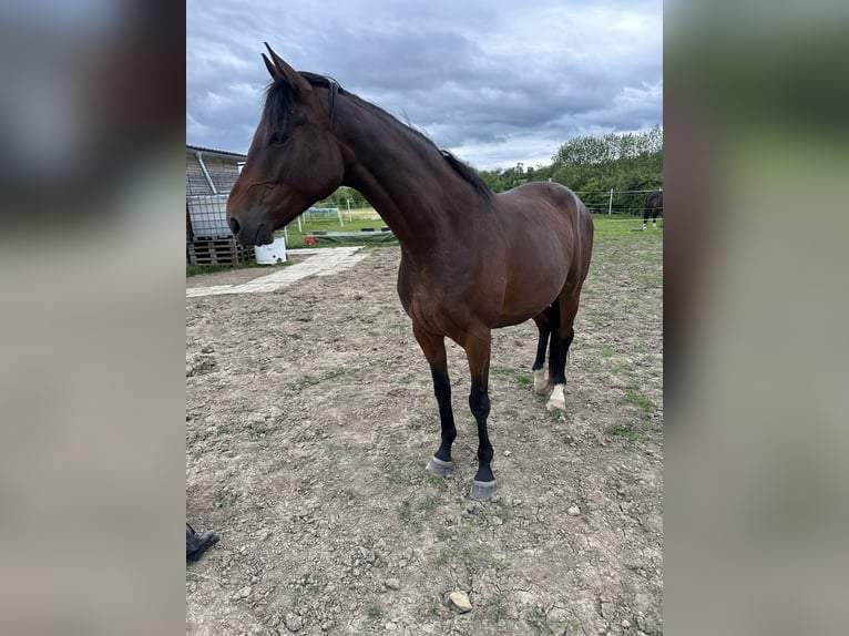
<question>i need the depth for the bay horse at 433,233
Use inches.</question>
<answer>The camera is 93 inches from the bay horse at 433,233.</answer>
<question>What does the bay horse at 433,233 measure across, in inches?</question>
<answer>Around 28 inches across.</answer>
